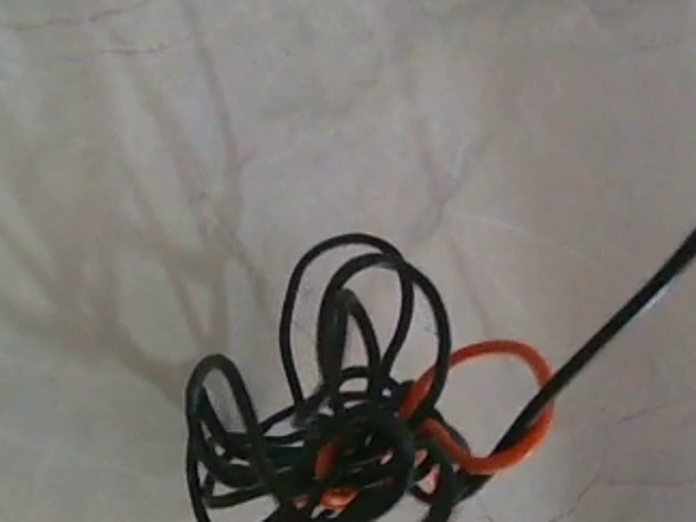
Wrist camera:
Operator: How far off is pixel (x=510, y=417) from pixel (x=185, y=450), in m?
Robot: 0.083 meters
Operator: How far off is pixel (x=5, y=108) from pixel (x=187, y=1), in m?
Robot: 0.034 meters
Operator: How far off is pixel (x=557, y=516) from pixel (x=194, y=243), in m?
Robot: 0.120 meters
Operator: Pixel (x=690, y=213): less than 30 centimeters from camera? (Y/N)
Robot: Y
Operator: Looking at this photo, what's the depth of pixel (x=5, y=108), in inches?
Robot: 4.5 inches
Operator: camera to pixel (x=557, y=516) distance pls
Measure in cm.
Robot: 20.2 centimeters
